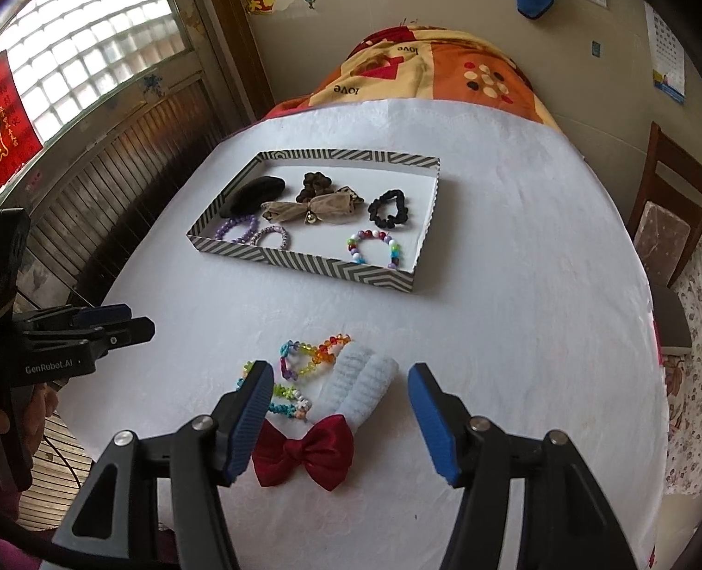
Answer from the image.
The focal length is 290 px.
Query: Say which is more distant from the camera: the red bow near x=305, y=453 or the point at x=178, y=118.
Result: the point at x=178, y=118
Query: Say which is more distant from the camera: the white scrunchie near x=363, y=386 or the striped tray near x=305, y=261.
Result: the striped tray
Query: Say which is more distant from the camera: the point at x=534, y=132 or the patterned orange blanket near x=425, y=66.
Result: the patterned orange blanket near x=425, y=66
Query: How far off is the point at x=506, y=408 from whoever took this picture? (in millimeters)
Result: 214 mm
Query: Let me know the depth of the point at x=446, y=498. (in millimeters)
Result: 178 mm
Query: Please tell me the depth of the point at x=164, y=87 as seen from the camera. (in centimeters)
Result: 45.0 cm
